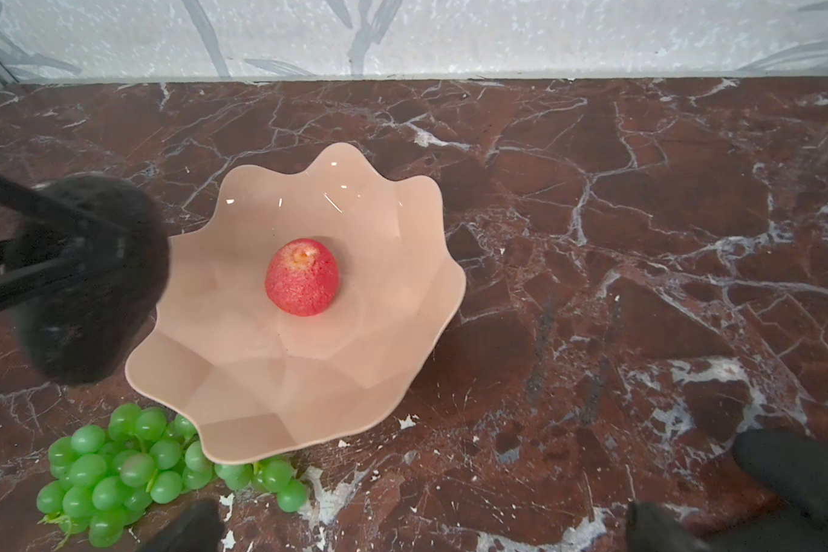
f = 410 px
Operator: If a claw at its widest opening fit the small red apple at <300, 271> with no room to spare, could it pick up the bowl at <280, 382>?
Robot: no
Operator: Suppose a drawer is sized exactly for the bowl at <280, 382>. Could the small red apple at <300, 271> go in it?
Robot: yes
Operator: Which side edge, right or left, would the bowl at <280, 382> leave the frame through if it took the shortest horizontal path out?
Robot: left
